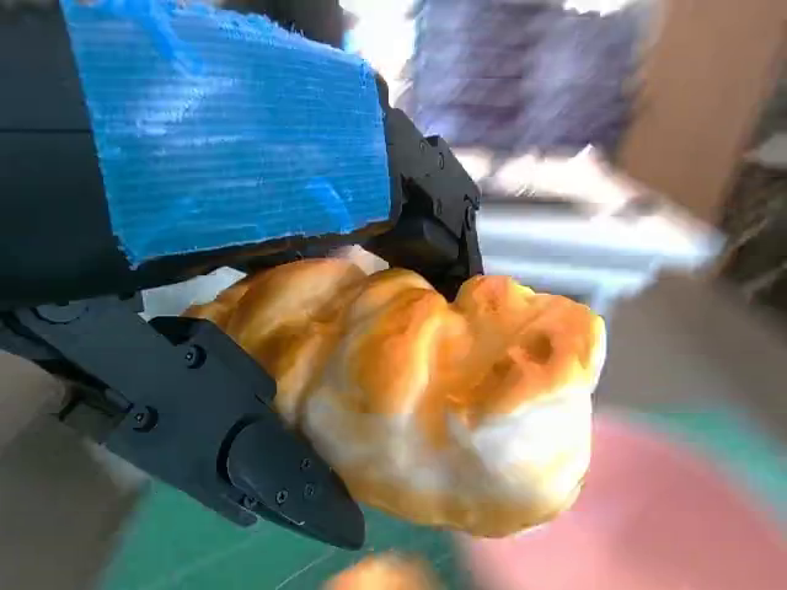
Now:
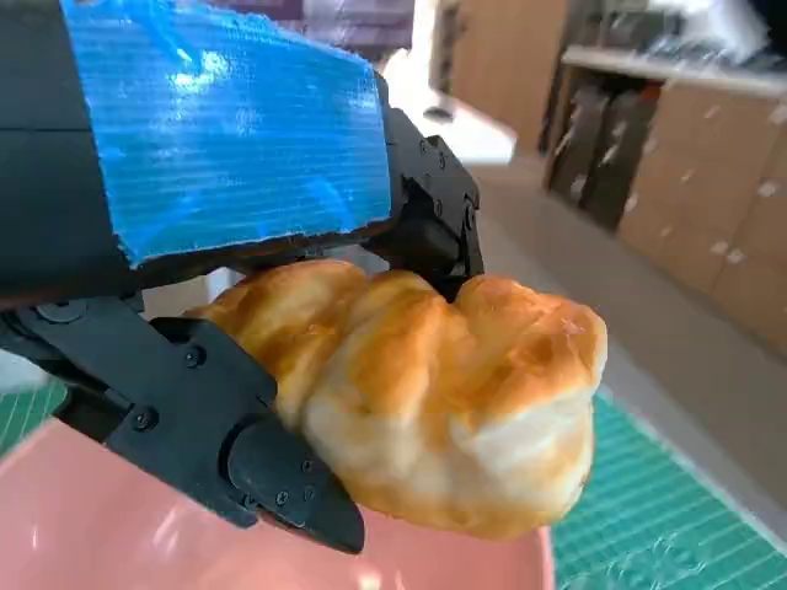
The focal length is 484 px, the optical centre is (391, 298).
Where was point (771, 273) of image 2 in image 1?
out of view
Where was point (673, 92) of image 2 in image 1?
out of view
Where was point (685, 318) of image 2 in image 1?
out of view
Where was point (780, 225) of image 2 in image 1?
out of view
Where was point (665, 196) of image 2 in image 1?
out of view
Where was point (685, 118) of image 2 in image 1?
out of view
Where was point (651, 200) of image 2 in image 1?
out of view
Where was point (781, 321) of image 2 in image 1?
out of view
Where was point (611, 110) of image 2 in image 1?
out of view
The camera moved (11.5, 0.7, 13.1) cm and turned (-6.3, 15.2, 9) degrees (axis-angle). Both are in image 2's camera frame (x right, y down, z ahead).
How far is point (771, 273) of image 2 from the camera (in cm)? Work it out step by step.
In image 1: out of view, so can't triangulate
Depth by eye ≈ 171.7 cm
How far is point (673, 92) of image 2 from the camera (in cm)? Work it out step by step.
In image 1: out of view, so can't triangulate
Depth by eye ≈ 216.8 cm
